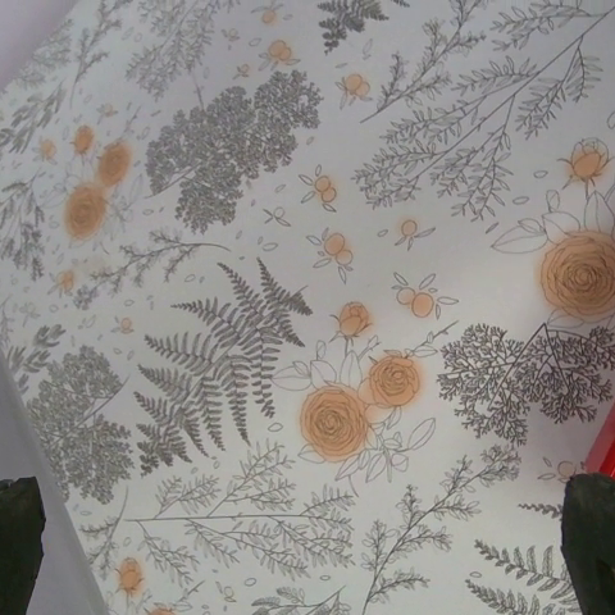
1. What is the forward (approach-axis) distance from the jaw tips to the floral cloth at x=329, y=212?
Still 0.241 meters.
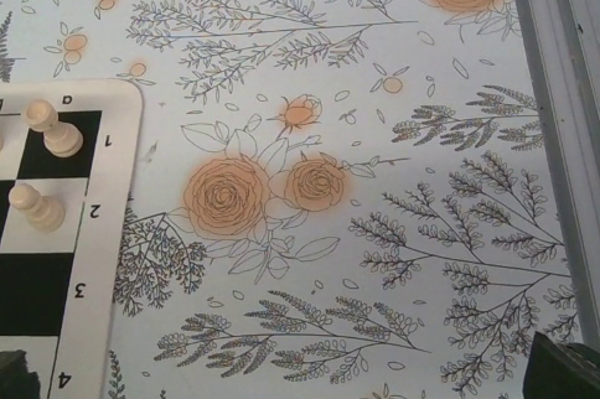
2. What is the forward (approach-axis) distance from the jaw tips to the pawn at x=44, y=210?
Still 0.135 meters.
